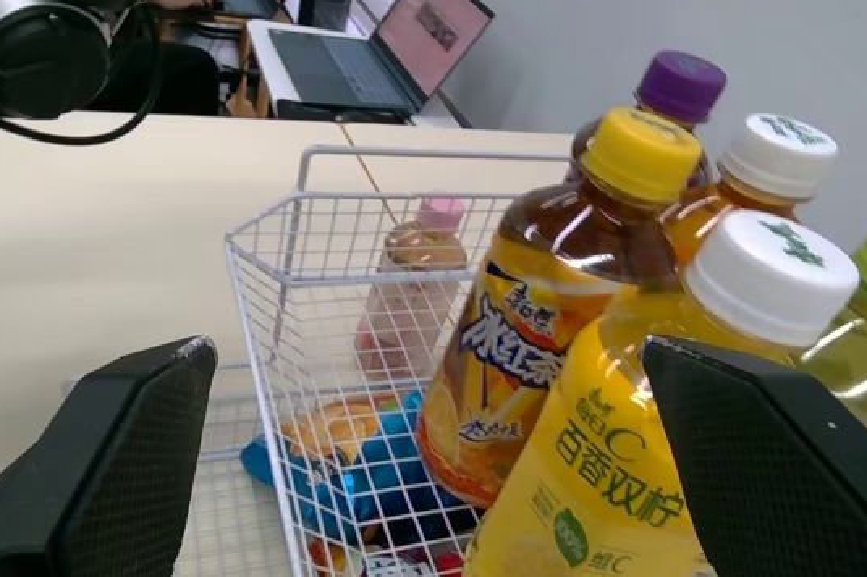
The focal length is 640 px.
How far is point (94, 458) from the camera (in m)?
0.064
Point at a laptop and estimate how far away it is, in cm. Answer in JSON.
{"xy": [390, 71], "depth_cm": 125.8}
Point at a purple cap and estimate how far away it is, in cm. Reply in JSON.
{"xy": [681, 84], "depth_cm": 24.0}
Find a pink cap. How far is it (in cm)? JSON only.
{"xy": [440, 214], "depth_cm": 41.1}
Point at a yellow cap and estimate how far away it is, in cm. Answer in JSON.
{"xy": [642, 155], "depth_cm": 18.0}
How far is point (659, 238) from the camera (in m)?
0.199
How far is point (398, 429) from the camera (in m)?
0.328
